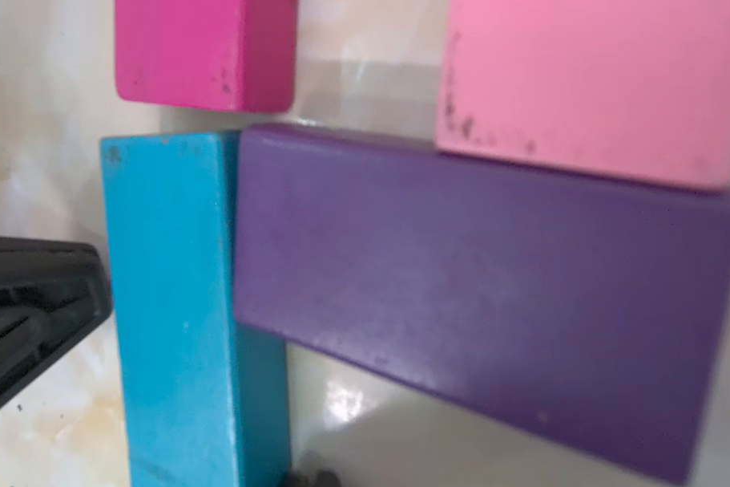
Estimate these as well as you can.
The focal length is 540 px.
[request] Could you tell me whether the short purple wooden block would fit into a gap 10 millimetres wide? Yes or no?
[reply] no
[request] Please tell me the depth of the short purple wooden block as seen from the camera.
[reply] about 62 millimetres
